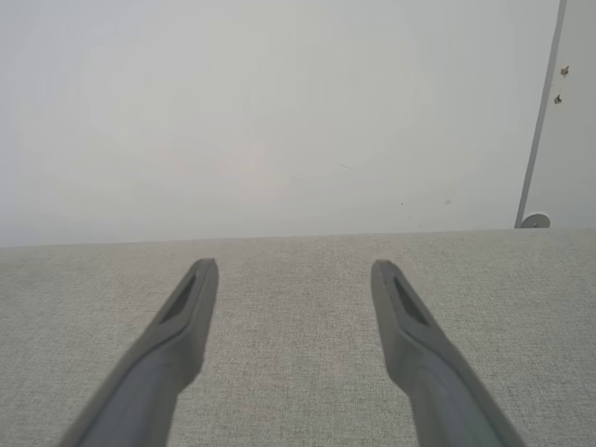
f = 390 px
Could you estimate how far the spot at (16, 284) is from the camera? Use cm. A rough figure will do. 38 cm
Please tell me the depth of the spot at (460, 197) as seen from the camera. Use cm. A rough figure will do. 54 cm
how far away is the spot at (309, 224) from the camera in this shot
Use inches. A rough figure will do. 22 in
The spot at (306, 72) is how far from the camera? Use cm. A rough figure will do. 47 cm
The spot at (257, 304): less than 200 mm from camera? no
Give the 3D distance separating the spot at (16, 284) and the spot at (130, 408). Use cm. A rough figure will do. 40 cm
